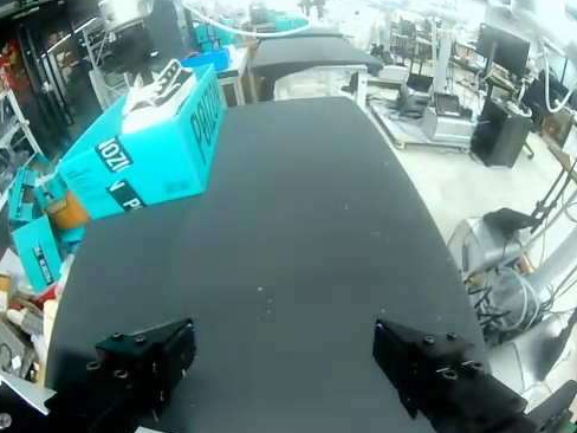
The spot at (330, 312) appears at a camera distance of 0.28 m.
The 3D distance between the spot at (92, 86) and the spot at (391, 124) comes to 3.81 m.
The distance from the camera to the spot at (391, 124) comes out to 1.85 m.
Of the spot at (248, 101) and the spot at (92, 86), the one sitting further away is the spot at (92, 86).
The distance between the lens and the spot at (356, 263) is 0.32 m.
